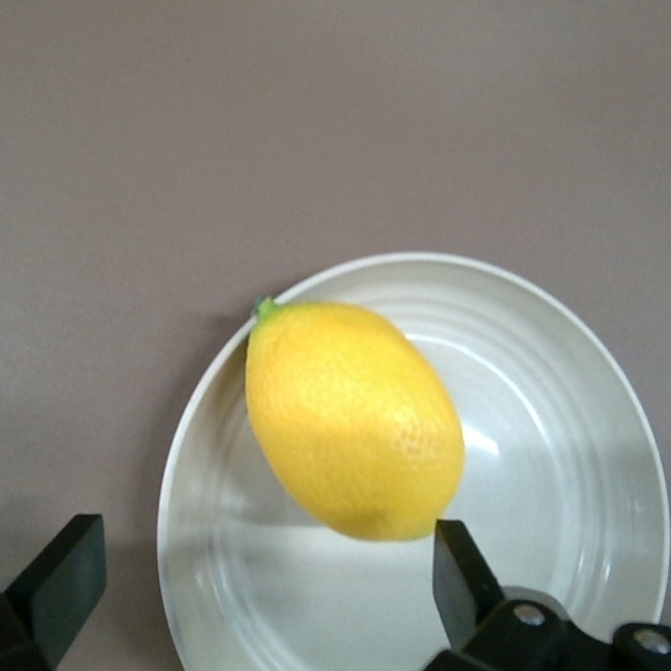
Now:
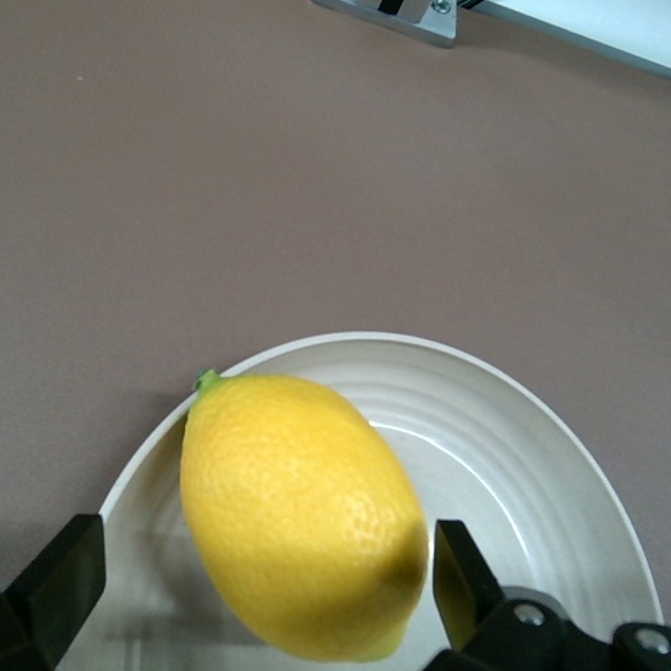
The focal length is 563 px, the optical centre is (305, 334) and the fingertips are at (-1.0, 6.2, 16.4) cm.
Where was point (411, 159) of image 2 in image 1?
[450, 64]
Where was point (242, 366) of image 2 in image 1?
[294, 291]
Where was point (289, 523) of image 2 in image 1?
[345, 435]
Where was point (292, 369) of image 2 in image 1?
[339, 290]
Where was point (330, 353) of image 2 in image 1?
[374, 274]
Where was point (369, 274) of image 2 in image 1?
[409, 188]
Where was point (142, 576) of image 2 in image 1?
[215, 475]
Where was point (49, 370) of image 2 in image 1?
[118, 299]
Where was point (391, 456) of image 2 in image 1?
[432, 373]
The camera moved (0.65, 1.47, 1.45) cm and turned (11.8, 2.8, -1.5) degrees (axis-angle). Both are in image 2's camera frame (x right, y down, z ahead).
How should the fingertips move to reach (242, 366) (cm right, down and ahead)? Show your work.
Match in image 1: (294, 291)
Lens distortion: small
Corrected for the turn = (294, 291) rotated by (-11.8, -2.8, 1.5) degrees = (266, 407)
Shift in y = 407 - 366 = 41 px
Pixels from centre = 407 - 334 = 73 px
Depth = (focal length * move down - pixels from centre * move ahead) / shift = (563 * 1.47 - 73 * 1.45) / 41 = (827.61 - 105.85) / 41 = 721.76 / 41 = 17.6 cm
Right of the camera = (x - centre x) * depth / focal length = (242 - 305) * 17.6 / 563 = -2.0 cm
Down from the camera = (y - centre y) * depth / focal length = (366 - 334) * 17.6 / 563 = 1.0 cm
From the fingertips = (right, down, depth) - fingertips = (-2.0, 1.0, 17.6) - (-1.0, 6.2, 16.4) = (-1.0, -5.2, 1.2) cm
Between the fingers? no
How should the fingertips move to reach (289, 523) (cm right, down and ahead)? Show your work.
Match in image 1: (345, 435)
Lens distortion: small
Corrected for the turn = (345, 435) rotated by (-11.8, -2.8, 1.5) degrees = (315, 561)
Shift in y = 561 - 523 = 38 px
Pixels from centre = 561 - 334 = 227 px
Depth = (focal length * move down - pixels from centre * move ahead) / shift = (563 * 1.47 - 227 * 1.45) / 38 = (827.61 - 329.15) / 38 = 498.46 / 38 = 13.1 cm
Right of the camera = (x - centre x) * depth / focal length = (289 - 305) * 13.1 / 563 = -0.4 cm
Down from the camera = (y - centre y) * depth / focal length = (523 - 334) * 13.1 / 563 = 4.4 cm
From the fingertips = (right, down, depth) - fingertips = (-0.4, 4.4, 13.1) - (-1.0, 6.2, 16.4) = (0.6, -1.8, -3.3) cm
Between the fingers? no
